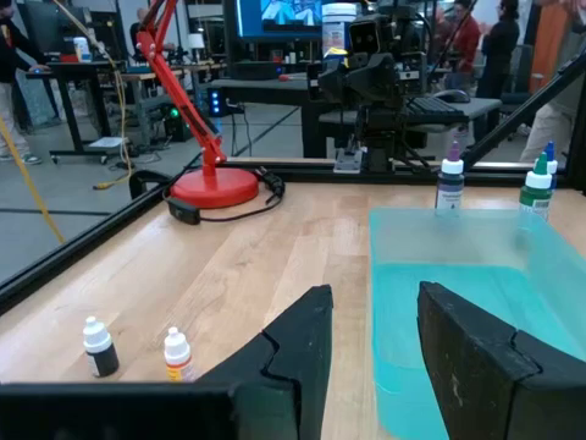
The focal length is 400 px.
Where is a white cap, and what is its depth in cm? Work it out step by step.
Position in the image: (176, 344)
Opposite edges: (177, 329), (177, 363)
Size in the image = 363 - 329 = 34 px
Actual size ≈ 2.4 cm
Depth = focal length * actual size / size in the image = 400 * 2.4 / 34 = 28.2 cm
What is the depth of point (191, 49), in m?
5.463
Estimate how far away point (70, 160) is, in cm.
415.3
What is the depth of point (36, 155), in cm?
423.3
